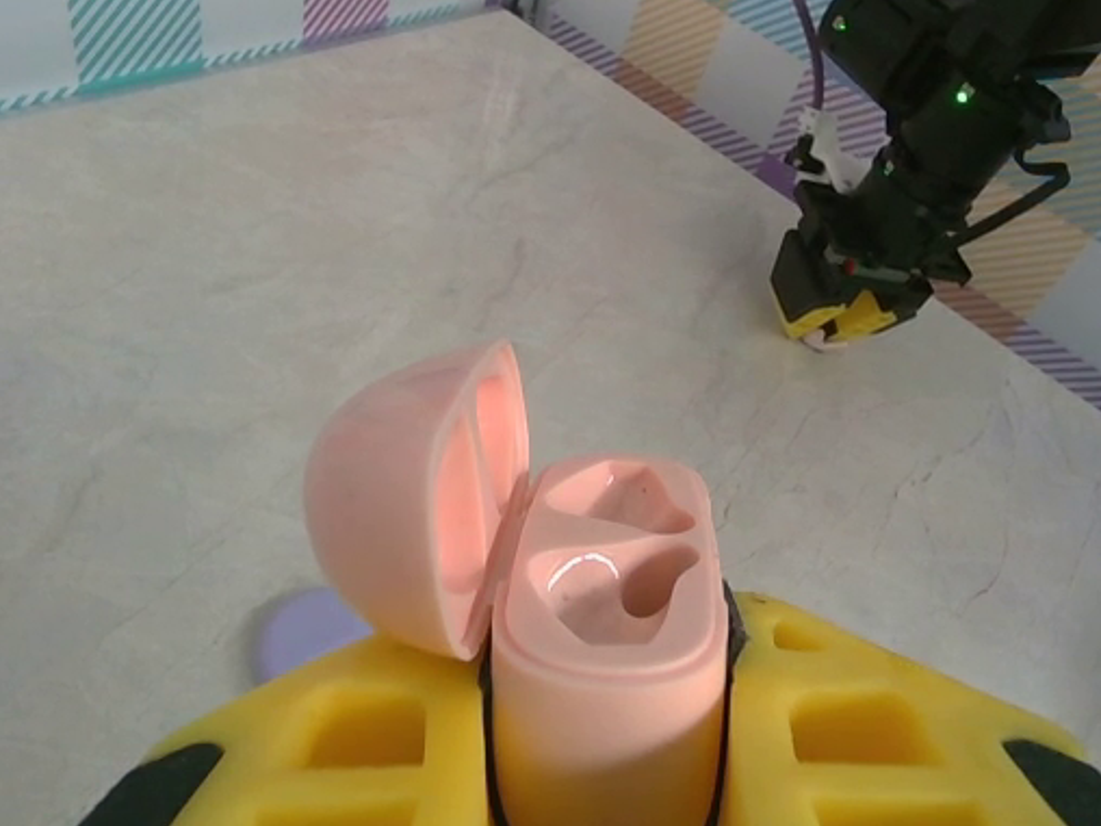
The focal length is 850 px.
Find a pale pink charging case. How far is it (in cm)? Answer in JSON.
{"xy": [588, 566], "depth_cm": 7.7}
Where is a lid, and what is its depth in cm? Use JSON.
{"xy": [421, 462], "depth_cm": 6.7}
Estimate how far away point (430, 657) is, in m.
0.07
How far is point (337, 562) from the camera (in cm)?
7.0
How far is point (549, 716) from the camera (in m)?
0.06
